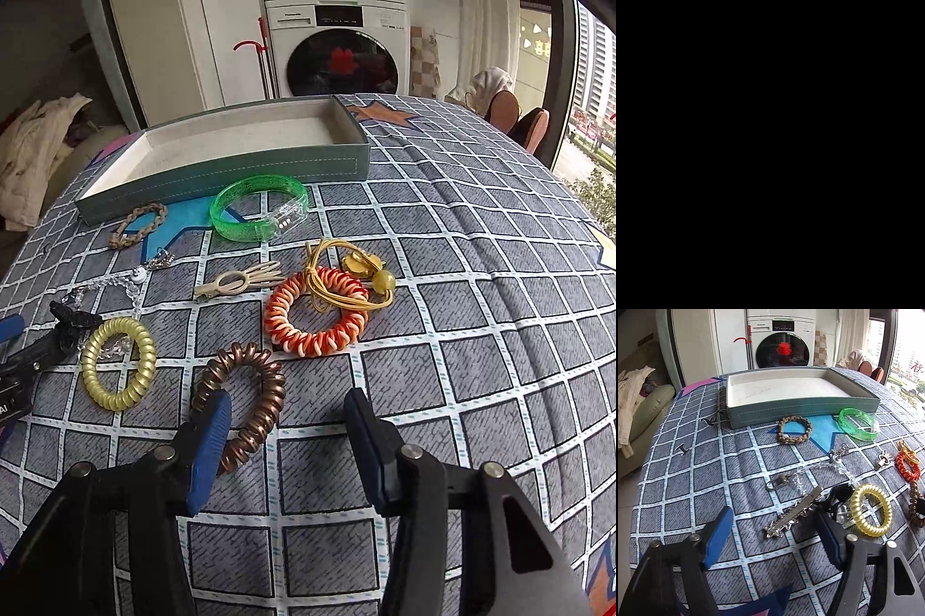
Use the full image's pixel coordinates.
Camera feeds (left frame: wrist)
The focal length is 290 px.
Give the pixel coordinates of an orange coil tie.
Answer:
(318, 318)

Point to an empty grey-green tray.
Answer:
(223, 166)

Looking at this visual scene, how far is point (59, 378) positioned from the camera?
0.454 feet

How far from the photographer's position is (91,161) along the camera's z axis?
1.308 feet

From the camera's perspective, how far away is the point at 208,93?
2.931 ft

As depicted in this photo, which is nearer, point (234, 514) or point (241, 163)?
point (234, 514)

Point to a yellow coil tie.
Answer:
[119,365]

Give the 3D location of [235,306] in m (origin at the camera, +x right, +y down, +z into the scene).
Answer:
(-0.042, -0.001, 0.165)

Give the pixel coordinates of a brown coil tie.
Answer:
(242,393)

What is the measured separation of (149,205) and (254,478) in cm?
24.8

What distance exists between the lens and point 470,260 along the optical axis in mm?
177

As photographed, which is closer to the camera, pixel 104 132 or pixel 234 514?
pixel 234 514

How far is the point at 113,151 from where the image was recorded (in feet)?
1.36

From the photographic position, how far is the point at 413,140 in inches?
11.93

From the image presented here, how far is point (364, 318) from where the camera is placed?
14.7 cm

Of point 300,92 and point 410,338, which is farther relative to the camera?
point 300,92

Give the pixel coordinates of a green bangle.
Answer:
(261, 209)

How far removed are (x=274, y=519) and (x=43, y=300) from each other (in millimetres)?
261

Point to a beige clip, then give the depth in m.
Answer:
[237,282], 0.172 m

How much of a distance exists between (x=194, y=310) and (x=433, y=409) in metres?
0.14

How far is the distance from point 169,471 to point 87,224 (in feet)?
1.00

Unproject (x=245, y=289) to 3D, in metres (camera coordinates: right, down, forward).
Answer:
(-0.036, -0.011, 0.169)

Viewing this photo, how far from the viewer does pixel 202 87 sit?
0.81 m
